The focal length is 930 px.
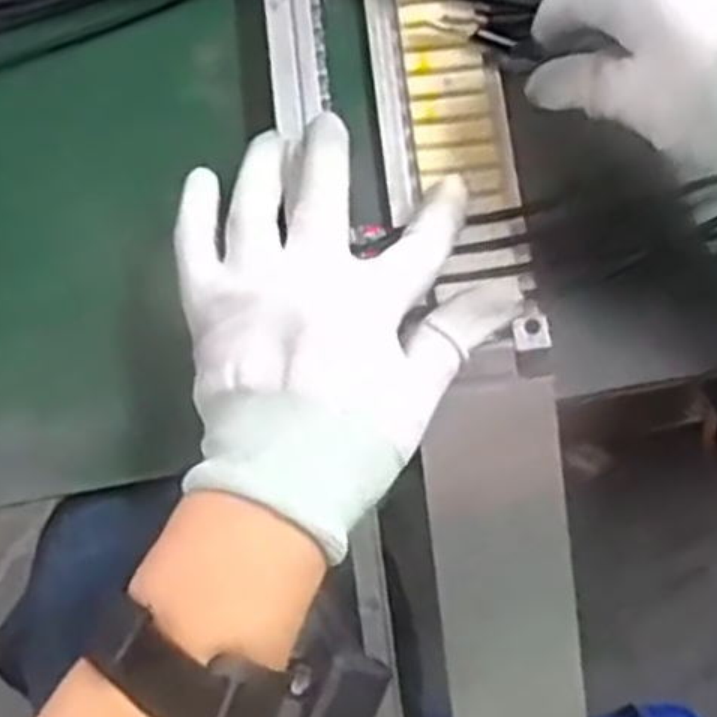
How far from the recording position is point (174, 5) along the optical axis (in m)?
0.434

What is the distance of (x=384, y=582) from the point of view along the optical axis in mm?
378

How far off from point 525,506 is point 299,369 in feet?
0.375

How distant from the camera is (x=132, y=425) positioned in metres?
0.384

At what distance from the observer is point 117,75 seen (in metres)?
0.432

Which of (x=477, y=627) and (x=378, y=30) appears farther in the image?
(x=378, y=30)

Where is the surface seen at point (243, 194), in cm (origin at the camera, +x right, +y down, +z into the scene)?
(-4.5, -6.5, 36.9)

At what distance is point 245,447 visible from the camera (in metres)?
0.313

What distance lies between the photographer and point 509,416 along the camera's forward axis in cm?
36.7

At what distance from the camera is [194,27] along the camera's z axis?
431 millimetres

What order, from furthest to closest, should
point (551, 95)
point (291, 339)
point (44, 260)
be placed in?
1. point (44, 260)
2. point (551, 95)
3. point (291, 339)

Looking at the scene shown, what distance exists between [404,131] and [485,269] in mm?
75

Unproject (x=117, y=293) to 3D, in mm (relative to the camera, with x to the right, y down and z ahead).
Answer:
(-102, -28, 403)

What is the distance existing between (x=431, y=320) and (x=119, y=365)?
0.444ft

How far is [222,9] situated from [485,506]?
25.3 centimetres

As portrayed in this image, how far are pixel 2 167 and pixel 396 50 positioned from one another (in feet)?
0.596

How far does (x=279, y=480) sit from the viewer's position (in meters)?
0.311

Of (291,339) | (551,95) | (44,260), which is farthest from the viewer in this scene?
(44,260)

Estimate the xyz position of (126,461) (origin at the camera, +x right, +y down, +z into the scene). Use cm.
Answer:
(-9.3, 4.1, 37.9)

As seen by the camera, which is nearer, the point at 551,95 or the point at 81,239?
the point at 551,95

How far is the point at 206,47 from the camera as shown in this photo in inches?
16.84

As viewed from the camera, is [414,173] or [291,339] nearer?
[291,339]

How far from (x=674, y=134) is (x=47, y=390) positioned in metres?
0.264
